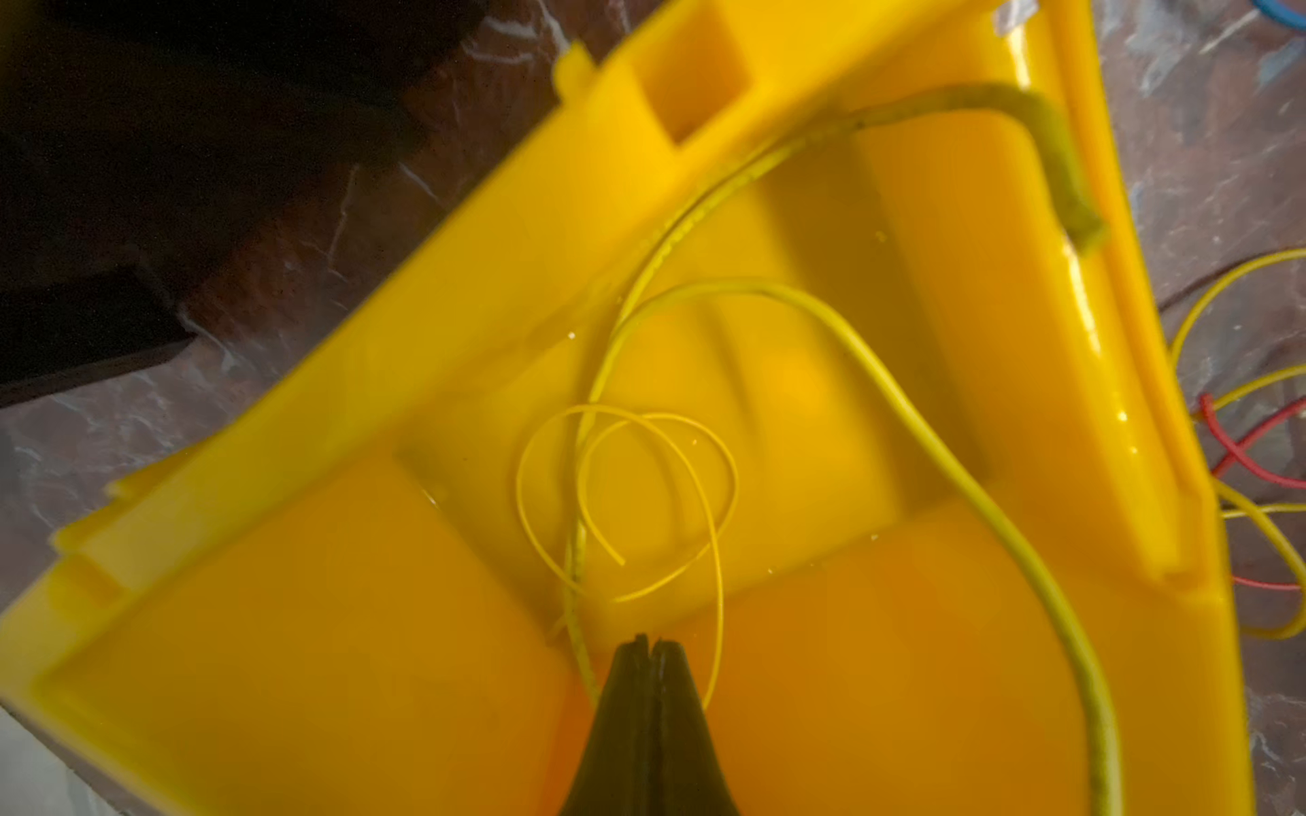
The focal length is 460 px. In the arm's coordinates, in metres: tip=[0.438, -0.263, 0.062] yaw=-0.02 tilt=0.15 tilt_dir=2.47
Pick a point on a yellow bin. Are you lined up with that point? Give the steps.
Yellow bin: pixel (283, 638)
Going straight down, the gripper lands at: (669, 525)
Error right in the picture ≈ -0.069 m
Error up in the picture ≈ 0.012 m (as if seen from straight overhead; perspective puts the point's pixel below the landing spot)
Picture right, in the arm's axes = (cos(yaw), sin(yaw)) = (cos(-0.02), sin(-0.02)) = (1.000, -0.020)
Picture up, in the arm's axes = (-sin(yaw), cos(yaw)) = (0.020, 1.000)
Move = error right × picture right + error up × picture up = -0.069 × (1.000, -0.020) + 0.012 × (0.020, 1.000) = (-0.069, 0.013) m
New position = tip + move = (0.438, -0.263) + (-0.069, 0.013) = (0.369, -0.250) m
Distance to move = √((-0.069)² + 0.013²) = 0.070 m
Lined up (within 0.02 m)? 0.070 ≥ 0.02, so no
